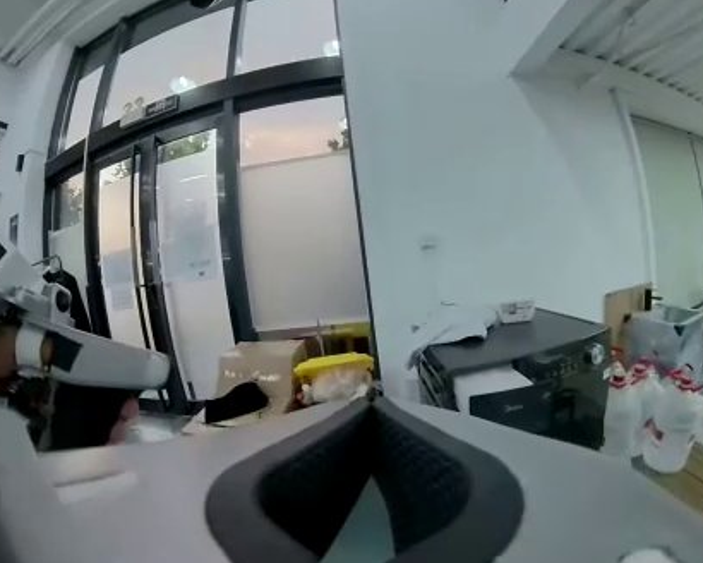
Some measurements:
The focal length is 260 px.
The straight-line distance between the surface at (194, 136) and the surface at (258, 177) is 2.4 feet.
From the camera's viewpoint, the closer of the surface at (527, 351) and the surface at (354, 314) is the surface at (527, 351).
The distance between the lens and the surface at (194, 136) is 5.9 feet.
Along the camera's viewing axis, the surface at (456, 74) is 4.5 feet out.
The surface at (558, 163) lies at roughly 4.5 feet from the camera.
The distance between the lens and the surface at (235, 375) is 4.6 feet.
